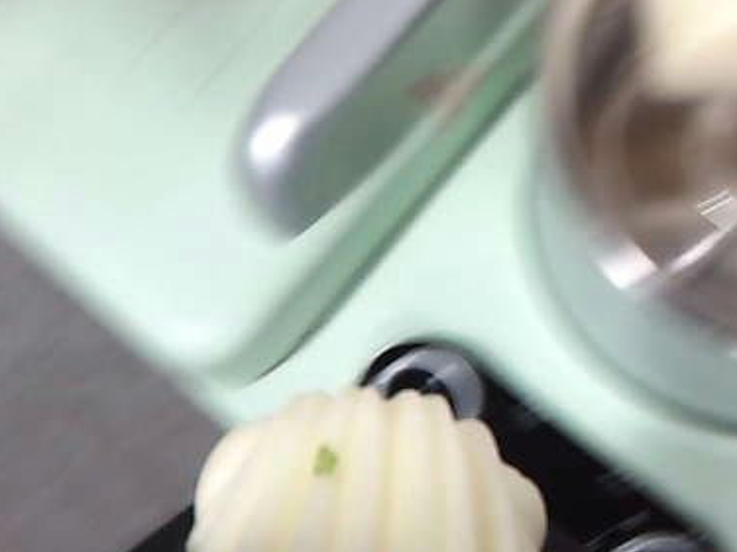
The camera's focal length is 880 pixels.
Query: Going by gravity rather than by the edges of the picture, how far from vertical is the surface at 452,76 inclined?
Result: approx. 57 degrees
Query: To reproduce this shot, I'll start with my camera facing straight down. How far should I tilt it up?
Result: approx. 20 degrees
